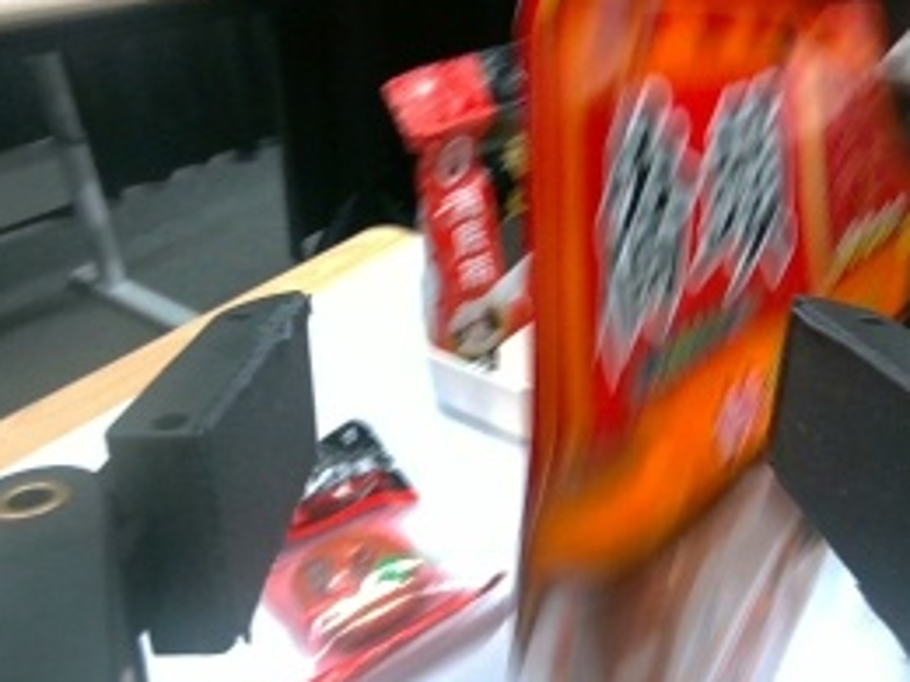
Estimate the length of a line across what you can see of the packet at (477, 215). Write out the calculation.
True size ≈ 16.3 cm
Opposite edges: (448, 60), (502, 342)
Size in pixels = √((502 − 448)² + (342 − 60)²) = 287 px
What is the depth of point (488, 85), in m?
0.396
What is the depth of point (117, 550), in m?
0.068
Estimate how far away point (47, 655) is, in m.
0.055
